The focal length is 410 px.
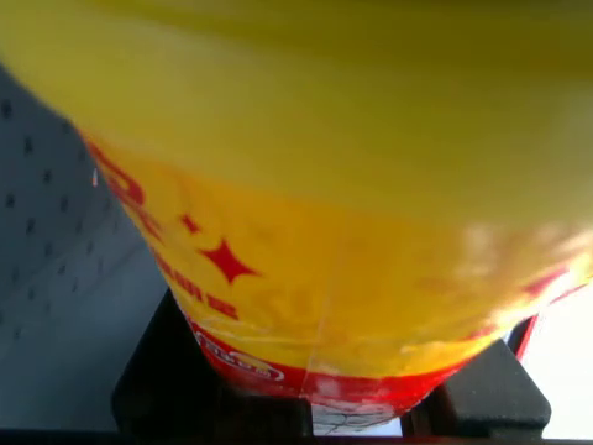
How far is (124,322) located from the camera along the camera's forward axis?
11.67 inches

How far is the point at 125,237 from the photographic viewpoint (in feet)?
1.04

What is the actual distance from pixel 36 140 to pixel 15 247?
0.07m

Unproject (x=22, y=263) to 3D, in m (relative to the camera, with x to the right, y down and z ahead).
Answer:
(-0.174, 0.026, 0.245)

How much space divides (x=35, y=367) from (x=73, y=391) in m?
0.03

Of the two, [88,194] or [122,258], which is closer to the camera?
[88,194]

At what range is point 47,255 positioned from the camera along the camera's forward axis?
25.8cm

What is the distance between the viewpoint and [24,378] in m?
0.26

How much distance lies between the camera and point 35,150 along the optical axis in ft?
0.70

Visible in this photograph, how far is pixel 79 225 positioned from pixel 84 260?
34 mm

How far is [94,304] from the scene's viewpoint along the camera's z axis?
0.30 meters

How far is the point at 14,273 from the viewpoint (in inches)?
9.54

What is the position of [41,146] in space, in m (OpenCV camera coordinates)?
(-0.142, -0.043, 0.217)

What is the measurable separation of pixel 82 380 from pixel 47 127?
0.559 feet

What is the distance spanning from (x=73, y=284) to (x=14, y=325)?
0.05 metres

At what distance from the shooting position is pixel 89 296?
30.4 centimetres

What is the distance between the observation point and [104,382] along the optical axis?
0.27m

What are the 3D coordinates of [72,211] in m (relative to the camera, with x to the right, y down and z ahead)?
(-0.148, -0.007, 0.258)

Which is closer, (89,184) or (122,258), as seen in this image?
(89,184)

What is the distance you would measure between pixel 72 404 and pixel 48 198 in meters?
0.14
